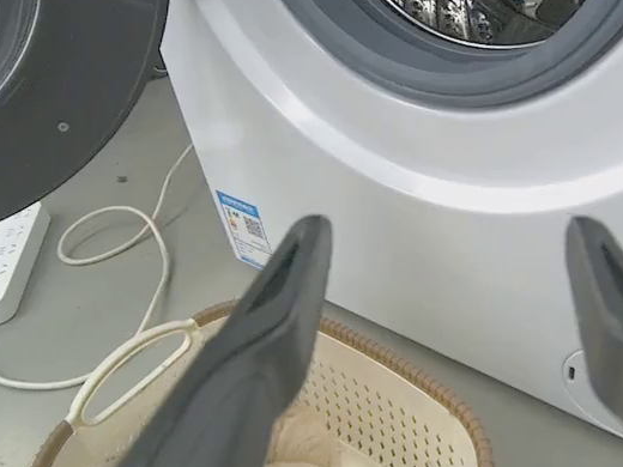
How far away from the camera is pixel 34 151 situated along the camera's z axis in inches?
20.44

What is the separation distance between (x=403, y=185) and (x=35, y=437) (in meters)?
0.477

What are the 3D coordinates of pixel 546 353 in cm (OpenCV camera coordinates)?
(20.2, 10.5, 48.6)

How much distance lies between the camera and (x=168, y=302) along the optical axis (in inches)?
31.43

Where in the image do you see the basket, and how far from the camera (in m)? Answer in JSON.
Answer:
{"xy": [410, 420], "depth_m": 0.477}

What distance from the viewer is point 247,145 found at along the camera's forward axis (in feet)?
1.991

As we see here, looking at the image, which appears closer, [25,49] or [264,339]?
[264,339]

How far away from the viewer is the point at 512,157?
407 millimetres

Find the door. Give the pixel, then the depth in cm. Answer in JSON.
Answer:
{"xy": [74, 73], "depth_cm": 49.6}

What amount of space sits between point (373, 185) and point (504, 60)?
0.166 m

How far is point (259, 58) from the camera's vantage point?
1.770 feet

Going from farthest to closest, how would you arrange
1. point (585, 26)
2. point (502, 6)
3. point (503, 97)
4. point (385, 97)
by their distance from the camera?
point (502, 6)
point (385, 97)
point (503, 97)
point (585, 26)

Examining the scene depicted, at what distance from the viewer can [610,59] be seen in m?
0.319

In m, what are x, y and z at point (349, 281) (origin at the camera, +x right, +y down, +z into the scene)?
(0.041, 0.051, 0.633)

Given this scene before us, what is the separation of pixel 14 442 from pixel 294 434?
33.7 cm

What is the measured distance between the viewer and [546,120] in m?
0.370

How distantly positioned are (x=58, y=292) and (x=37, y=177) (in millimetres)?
372

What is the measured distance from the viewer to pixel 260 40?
1.730ft

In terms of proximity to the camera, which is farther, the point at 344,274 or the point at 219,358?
the point at 344,274
